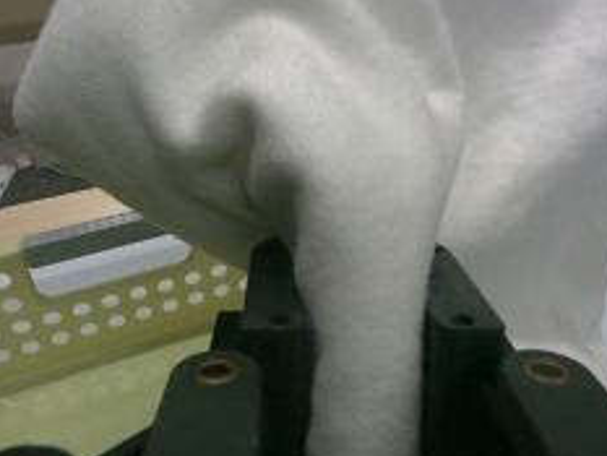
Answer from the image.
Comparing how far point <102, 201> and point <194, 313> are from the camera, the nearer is point <194, 313>.
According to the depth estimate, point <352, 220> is 3.1 in from the camera.
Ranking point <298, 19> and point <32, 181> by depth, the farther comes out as point <32, 181>.
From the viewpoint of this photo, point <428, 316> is 3.2 in away.
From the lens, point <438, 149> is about 3.4 in away.
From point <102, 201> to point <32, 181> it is 49.5 in.
